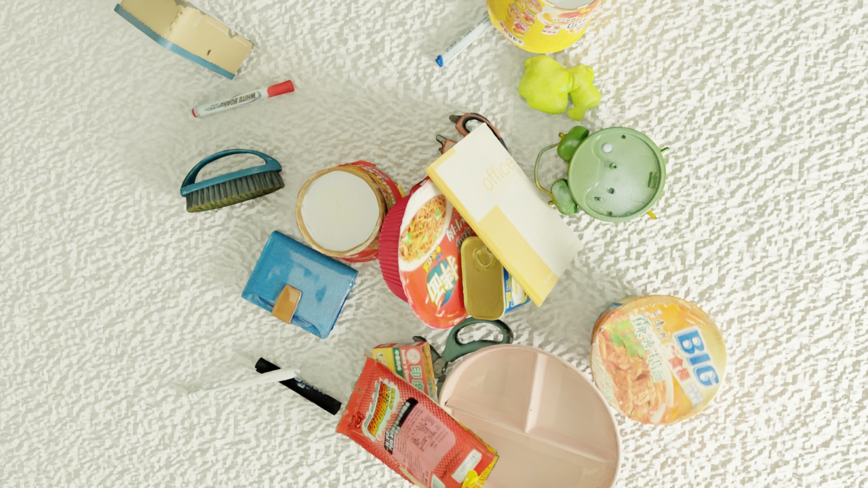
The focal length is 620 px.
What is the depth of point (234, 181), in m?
0.81
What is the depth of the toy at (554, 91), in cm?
79.3
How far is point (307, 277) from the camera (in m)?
0.82
